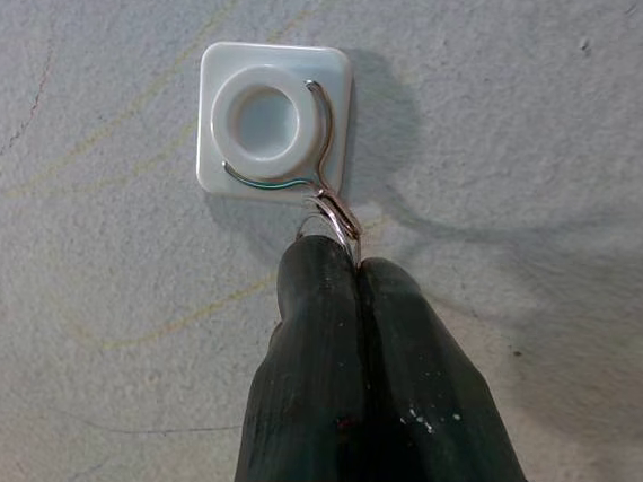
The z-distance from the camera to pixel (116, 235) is 149 mm.
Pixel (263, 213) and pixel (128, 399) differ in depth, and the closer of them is pixel (263, 213).
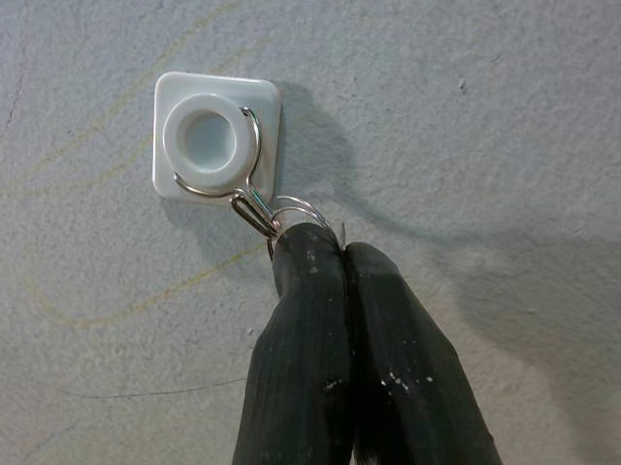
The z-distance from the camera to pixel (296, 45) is 129 mm.
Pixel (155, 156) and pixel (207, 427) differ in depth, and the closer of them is pixel (155, 156).
